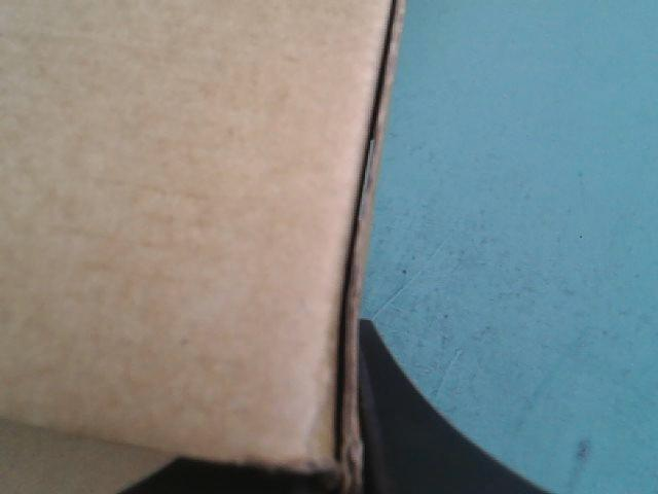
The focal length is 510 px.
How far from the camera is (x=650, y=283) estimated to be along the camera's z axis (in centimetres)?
27.4

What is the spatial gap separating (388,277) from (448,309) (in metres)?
0.04

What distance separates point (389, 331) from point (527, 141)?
14.0cm

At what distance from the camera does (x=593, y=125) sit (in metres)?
0.30

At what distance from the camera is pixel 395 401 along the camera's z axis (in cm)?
8.4

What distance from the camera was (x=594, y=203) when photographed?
11.35 inches

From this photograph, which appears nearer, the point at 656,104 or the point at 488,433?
the point at 488,433

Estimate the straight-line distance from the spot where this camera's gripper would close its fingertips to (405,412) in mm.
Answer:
43

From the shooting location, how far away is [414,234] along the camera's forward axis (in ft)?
0.92

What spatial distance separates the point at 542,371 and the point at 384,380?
200mm

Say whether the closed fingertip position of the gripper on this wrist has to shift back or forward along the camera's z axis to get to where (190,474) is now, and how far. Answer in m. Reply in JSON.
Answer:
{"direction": "back", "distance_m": 0.057}

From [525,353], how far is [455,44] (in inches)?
7.44

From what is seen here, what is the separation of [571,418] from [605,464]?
25mm

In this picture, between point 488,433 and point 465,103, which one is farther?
point 465,103

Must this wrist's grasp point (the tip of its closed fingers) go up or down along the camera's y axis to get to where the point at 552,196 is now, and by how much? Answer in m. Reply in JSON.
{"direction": "up", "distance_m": 0.048}

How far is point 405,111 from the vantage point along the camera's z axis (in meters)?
0.30

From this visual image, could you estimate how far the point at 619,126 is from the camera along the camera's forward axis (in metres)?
0.30

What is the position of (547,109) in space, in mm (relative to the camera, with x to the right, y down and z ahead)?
(132, -68, 307)

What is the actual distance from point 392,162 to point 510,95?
3.39 inches

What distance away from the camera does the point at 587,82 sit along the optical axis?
12.34 inches

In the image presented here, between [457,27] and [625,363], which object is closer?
[625,363]

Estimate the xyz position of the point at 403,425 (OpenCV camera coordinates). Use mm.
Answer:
(11, 30, 77)

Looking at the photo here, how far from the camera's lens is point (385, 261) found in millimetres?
275

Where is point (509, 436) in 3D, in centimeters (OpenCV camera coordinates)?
(8.8, 10.3, 24.8)

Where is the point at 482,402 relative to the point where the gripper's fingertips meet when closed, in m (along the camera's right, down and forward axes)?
(0.075, 0.057, 0.131)
